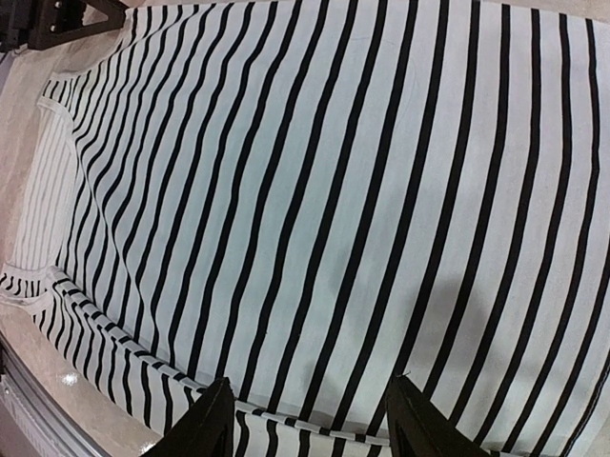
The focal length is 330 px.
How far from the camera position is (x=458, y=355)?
13.5cm

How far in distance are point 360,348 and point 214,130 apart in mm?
150

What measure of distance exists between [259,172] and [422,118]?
91 millimetres

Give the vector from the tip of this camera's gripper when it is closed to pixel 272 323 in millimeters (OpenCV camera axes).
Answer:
(-19, -2, 73)

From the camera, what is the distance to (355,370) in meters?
0.150

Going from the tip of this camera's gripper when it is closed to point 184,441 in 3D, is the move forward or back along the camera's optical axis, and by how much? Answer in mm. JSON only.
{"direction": "back", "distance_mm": 35}

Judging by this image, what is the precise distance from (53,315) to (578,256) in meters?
0.401

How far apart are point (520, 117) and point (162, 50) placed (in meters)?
0.255

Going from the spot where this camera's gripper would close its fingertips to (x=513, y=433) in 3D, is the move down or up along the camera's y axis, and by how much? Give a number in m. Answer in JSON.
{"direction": "down", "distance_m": 0.053}

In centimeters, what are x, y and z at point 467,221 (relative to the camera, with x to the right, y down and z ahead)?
(7.5, -0.3, 14.0)

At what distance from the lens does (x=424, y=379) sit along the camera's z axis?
13.9cm

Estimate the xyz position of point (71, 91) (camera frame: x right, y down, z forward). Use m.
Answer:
(-0.252, -0.146, 0.266)

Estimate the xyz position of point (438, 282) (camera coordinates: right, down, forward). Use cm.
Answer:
(6.2, 2.6, 14.2)

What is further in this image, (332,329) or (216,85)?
(216,85)

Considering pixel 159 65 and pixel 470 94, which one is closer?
pixel 470 94

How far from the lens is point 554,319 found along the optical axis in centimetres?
12.0

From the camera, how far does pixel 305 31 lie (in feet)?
0.579

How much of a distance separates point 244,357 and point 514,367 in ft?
0.466

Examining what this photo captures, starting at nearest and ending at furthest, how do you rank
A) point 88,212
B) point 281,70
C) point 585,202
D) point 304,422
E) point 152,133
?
point 585,202, point 304,422, point 281,70, point 152,133, point 88,212

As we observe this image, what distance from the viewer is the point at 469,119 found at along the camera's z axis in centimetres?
14.2

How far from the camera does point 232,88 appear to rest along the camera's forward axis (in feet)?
0.619

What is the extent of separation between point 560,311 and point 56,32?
39.9cm

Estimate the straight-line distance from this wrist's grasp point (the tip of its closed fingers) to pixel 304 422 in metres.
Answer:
0.079

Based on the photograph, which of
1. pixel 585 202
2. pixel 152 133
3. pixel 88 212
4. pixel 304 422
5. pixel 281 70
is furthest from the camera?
pixel 88 212

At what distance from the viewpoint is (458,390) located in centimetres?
13.2

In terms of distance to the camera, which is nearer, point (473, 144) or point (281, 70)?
point (473, 144)

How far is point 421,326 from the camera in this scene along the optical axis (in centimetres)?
14.2
